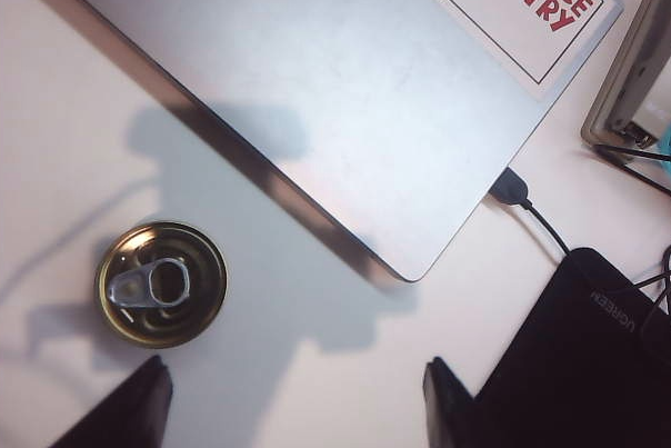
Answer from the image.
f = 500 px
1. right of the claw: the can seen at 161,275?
No.
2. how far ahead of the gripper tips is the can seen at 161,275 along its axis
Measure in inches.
4.0 inches.
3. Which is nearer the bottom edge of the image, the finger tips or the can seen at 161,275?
The finger tips.
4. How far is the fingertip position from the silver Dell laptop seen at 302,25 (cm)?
20.5 centimeters.
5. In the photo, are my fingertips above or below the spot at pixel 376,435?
Above.
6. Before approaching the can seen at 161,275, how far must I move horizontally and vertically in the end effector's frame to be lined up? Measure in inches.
Left by 2.9 inches / down by 2.7 inches.
